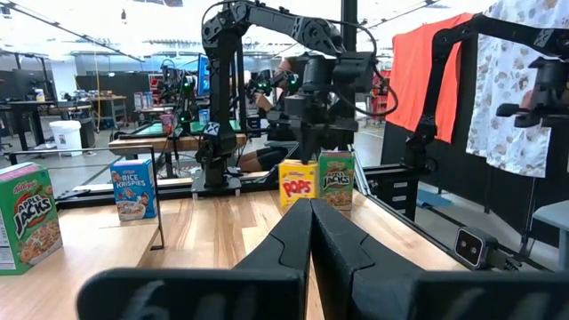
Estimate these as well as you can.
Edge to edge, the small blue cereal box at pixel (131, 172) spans 7 cm.
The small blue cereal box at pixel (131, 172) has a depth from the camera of 48 cm.
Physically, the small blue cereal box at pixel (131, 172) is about 10 cm in length.
